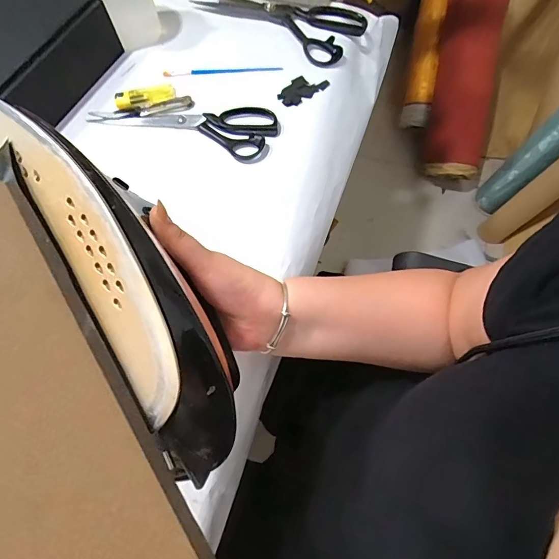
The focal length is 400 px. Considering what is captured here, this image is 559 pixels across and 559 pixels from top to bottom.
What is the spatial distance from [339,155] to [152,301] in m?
0.404

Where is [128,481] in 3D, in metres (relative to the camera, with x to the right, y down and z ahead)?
(-0.078, 0.104, 0.206)

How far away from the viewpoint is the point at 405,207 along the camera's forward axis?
4.329ft

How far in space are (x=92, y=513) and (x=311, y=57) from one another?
1.887 ft

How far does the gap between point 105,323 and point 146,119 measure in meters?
0.395

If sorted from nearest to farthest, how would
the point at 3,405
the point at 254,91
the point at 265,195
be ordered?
the point at 3,405, the point at 265,195, the point at 254,91

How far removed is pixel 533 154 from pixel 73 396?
119.8cm

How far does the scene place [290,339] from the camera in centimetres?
36.7

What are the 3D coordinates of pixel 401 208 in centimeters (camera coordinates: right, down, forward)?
(39.8, -23.0, 131.3)

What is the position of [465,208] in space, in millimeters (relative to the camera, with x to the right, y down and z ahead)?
(618, -235, 1339)

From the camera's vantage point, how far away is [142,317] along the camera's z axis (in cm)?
21.5

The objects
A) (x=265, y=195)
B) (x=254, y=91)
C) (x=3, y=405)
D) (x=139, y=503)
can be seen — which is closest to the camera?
(x=3, y=405)

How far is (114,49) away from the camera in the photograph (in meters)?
0.564

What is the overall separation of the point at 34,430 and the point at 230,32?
571 mm

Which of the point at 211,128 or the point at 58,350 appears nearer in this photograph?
the point at 58,350

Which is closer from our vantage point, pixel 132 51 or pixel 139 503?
pixel 139 503

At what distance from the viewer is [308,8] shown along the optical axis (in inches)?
23.32

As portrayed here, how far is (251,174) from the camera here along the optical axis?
0.496 metres

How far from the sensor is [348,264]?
1220mm

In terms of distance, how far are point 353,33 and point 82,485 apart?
0.635 metres

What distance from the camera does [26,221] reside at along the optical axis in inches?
9.01

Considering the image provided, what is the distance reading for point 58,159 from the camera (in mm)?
222
